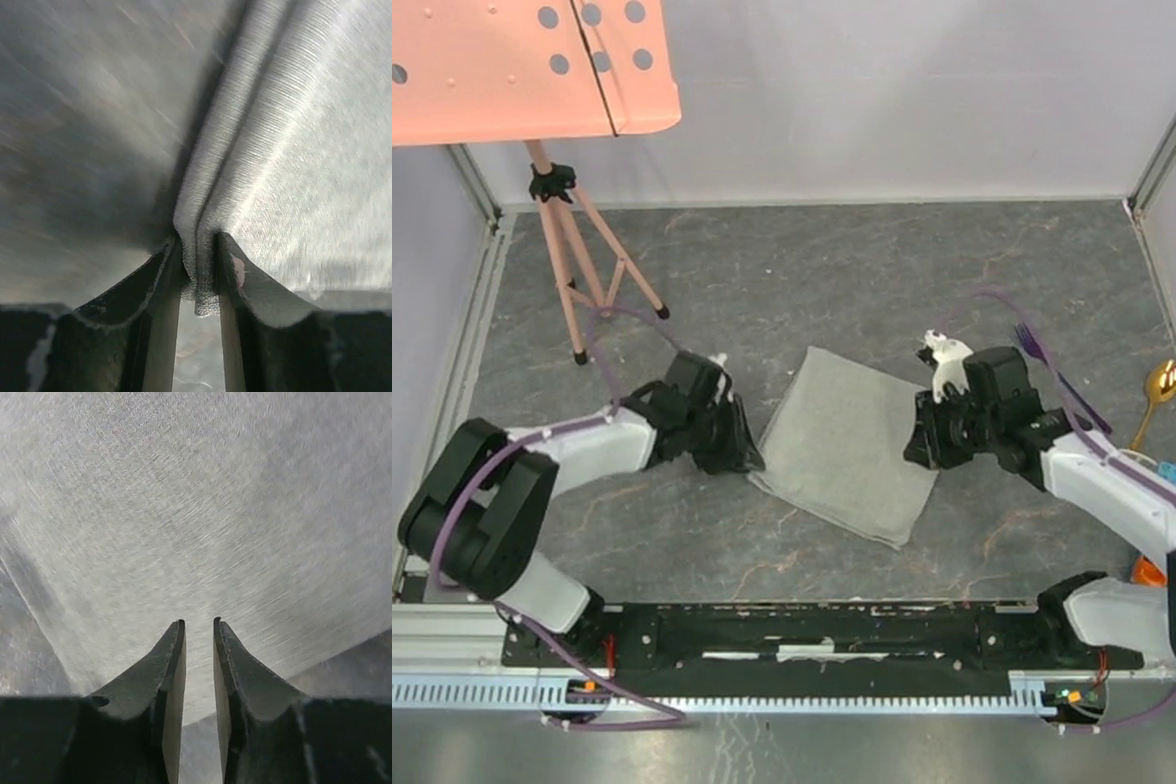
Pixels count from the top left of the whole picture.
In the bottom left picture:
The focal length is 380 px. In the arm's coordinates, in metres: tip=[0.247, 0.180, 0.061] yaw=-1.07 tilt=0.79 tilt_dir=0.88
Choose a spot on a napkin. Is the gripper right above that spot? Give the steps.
Napkin: at (229, 489)
Spot straight below the gripper: (235, 602)
Gap right in the picture ≈ -0.004 m
Gap up in the picture ≈ 0.057 m
Picture right, in the arm's axes = (cos(yaw), sin(yaw)) = (cos(-1.07), sin(-1.07)) = (0.480, -0.877)
Picture up, in the arm's axes = (-sin(yaw), cos(yaw)) = (0.877, 0.480)
Move = gap right × picture right + gap up × picture up = -0.004 × (0.480, -0.877) + 0.057 × (0.877, 0.480) = (0.048, 0.031) m
Goal = tip + move = (0.247, 0.180) + (0.048, 0.031) = (0.295, 0.211) m
Length of the move = √(0.048² + 0.031²) = 0.057 m
Lined up (within 0.02 m)? 0.057 ≥ 0.02, so no
